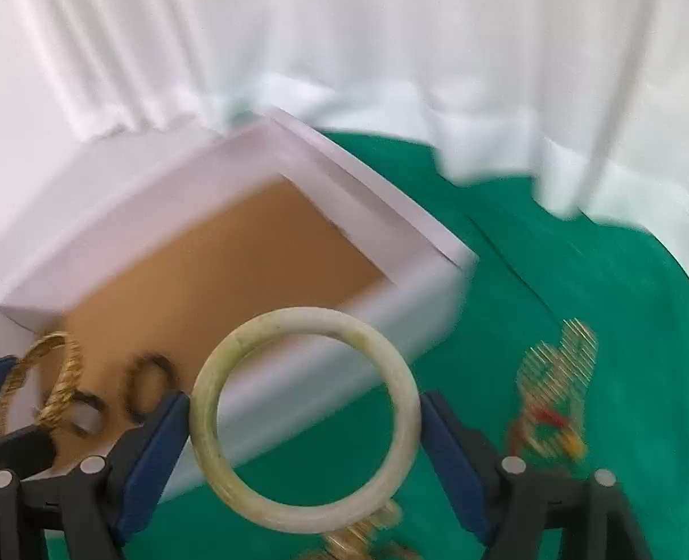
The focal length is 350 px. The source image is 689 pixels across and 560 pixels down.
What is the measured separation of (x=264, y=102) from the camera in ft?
1.842

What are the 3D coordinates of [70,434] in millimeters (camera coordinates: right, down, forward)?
(-300, 173, 272)

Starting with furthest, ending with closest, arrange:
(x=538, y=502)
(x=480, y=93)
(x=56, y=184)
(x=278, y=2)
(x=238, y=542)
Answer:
(x=56, y=184), (x=278, y=2), (x=480, y=93), (x=238, y=542), (x=538, y=502)

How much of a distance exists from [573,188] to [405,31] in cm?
27.5

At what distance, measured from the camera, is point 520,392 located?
26.5cm

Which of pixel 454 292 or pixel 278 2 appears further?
pixel 278 2

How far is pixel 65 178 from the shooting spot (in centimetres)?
68.0

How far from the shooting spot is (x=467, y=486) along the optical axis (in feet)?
0.236

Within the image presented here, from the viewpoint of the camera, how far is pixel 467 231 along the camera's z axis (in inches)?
14.86

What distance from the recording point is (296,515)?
0.090m

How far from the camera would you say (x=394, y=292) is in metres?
0.224

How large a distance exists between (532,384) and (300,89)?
1.644ft

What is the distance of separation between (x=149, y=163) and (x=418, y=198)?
1.750ft

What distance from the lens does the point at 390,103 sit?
1.504 ft

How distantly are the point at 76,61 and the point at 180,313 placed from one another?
81.1 centimetres

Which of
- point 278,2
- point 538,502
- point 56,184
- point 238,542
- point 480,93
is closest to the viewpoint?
point 538,502

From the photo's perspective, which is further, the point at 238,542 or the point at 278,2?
the point at 278,2

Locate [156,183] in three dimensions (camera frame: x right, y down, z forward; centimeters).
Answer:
(-22.0, -11.8, 36.4)

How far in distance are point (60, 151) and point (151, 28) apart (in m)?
0.517

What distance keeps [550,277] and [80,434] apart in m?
0.535

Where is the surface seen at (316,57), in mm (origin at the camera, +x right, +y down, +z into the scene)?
(-30, -319, 429)

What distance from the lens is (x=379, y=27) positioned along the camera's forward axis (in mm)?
368
